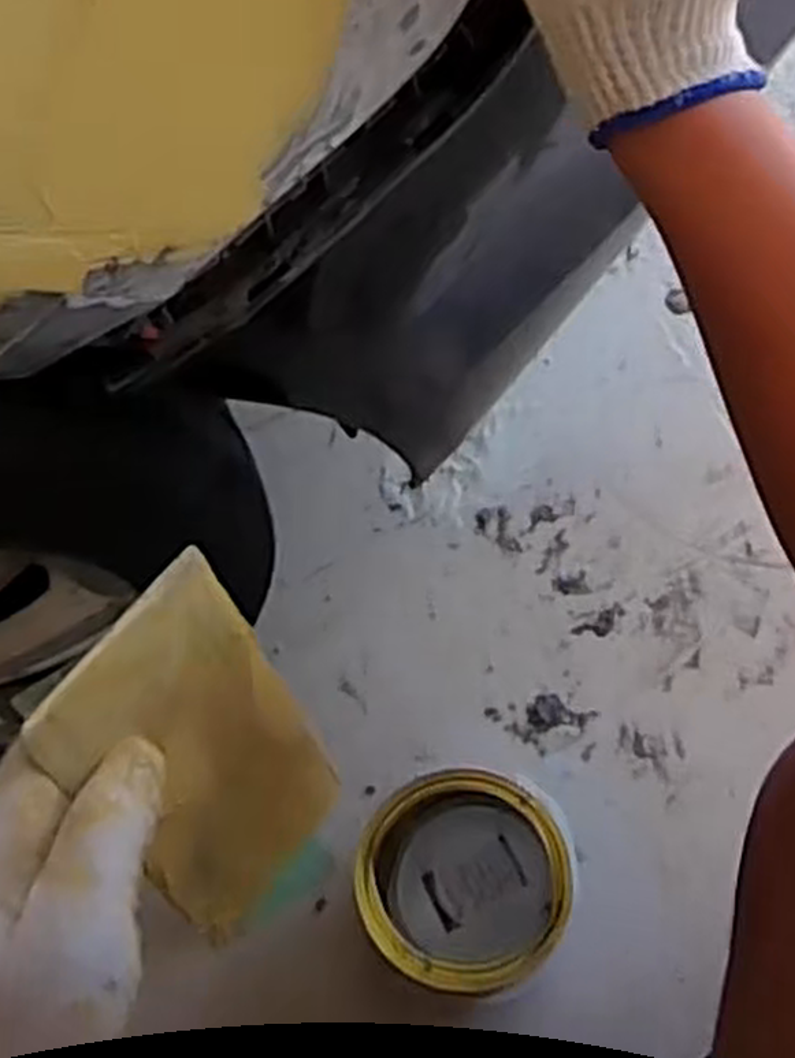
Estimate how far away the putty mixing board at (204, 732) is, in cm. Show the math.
Opposite edges: (95, 645), (304, 854)
Real size ≈ 11.6 cm
Apparent size = √((304 - 95)² + (854 - 645)²) = 296 px
Focal length ≈ 1090 px
Distance = focal length · real size / apparent size = 1090 · 11.6 / 296 = 42.7 cm
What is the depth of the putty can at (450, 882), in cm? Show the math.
Opposite edges: (463, 768), (463, 997)
Real size ≈ 18.0 cm
Apparent size = 997 - 768 = 229 px
Distance = focal length · real size / apparent size = 1090 · 18.0 / 229 = 85.7 cm
